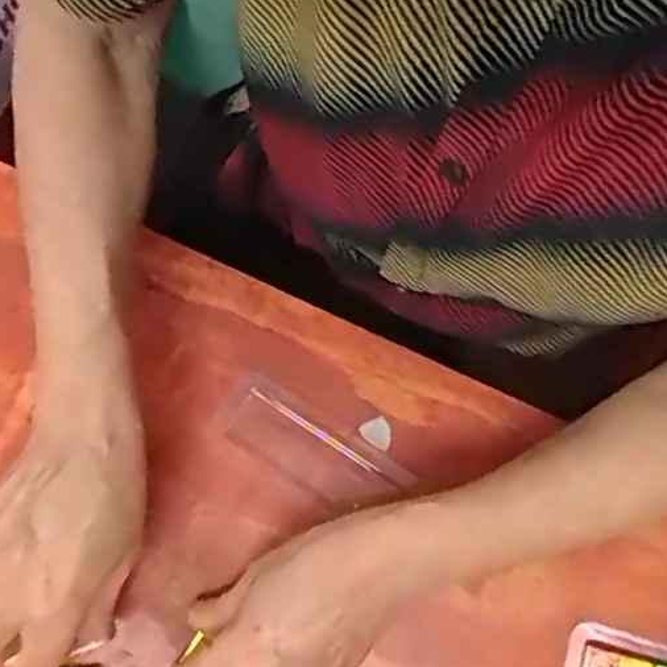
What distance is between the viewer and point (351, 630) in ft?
1.13

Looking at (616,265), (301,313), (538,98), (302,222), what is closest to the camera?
(538,98)

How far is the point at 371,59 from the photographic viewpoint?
287 millimetres

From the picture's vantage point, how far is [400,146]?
0.32 meters

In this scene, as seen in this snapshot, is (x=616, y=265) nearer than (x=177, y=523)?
Yes

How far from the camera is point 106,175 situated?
0.35m

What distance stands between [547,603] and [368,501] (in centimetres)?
10.5

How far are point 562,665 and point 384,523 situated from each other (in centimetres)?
12.8

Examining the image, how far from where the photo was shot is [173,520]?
16.05 inches

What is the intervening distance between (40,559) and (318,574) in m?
0.12

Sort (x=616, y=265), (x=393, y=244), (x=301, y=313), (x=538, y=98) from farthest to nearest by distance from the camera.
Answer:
1. (x=301, y=313)
2. (x=393, y=244)
3. (x=616, y=265)
4. (x=538, y=98)

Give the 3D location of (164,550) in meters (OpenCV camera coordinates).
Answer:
(-0.090, 0.115, 0.406)

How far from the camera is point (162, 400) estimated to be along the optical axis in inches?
16.41

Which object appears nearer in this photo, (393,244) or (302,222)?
(393,244)

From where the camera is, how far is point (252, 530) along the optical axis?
1.326 ft

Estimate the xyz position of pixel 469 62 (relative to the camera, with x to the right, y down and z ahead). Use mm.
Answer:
(49, -98, 266)

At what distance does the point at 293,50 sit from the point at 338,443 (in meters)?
0.21

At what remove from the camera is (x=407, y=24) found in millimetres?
267

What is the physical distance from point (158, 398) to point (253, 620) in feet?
0.44

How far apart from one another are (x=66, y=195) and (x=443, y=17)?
182mm

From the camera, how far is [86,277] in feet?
1.11

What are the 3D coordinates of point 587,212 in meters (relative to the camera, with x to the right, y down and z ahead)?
(0.101, -0.048, 0.294)
